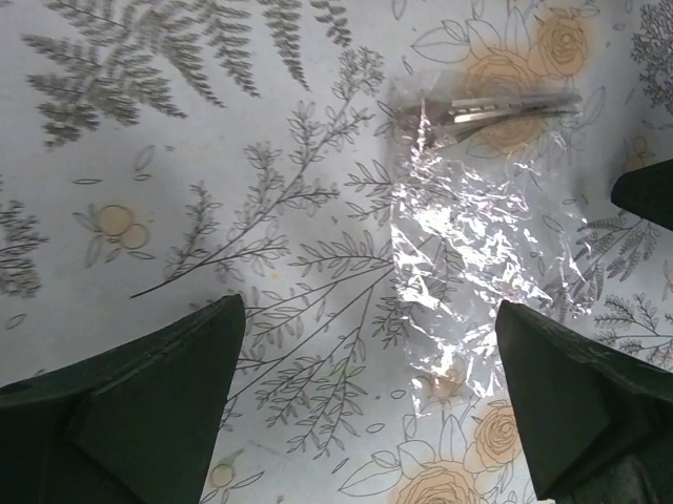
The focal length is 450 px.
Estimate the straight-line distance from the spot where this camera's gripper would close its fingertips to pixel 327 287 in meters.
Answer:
0.03

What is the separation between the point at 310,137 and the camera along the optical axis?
0.540ft

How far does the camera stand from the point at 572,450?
89 mm

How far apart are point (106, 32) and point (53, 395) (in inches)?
4.73

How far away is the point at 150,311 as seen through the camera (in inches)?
6.03

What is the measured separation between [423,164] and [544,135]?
60 mm

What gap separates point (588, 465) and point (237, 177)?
0.13 metres

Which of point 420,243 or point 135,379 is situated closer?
point 135,379

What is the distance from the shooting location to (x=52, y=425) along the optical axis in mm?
66

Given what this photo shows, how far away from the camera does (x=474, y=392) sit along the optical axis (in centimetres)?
18.4

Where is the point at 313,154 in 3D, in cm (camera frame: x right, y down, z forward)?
(-0.8, -3.5, 16.5)

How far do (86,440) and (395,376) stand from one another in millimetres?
121

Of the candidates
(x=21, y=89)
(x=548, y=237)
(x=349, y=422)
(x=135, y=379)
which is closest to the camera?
(x=135, y=379)

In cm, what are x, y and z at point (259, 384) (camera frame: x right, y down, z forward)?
(-2.7, 4.7, 16.2)

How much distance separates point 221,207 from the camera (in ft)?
0.52

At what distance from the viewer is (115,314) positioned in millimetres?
151

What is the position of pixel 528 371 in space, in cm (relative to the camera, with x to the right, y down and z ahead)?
(5.1, 3.2, 11.6)

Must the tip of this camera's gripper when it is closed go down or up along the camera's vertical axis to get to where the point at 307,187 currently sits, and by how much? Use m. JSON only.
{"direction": "up", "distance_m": 0.044}

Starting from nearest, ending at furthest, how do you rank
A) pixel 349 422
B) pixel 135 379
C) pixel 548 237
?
pixel 135 379 → pixel 349 422 → pixel 548 237

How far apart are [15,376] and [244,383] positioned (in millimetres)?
68

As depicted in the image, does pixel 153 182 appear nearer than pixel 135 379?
No

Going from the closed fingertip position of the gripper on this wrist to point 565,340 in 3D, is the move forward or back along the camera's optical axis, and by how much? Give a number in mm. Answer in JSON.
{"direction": "back", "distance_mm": 49}

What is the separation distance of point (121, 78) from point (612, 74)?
0.667 ft

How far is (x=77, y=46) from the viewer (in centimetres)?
14.6

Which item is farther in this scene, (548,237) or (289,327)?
(548,237)

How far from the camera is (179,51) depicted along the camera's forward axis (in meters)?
0.15

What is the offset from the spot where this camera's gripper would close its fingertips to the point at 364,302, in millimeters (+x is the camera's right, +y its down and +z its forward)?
(0, -1, 23)
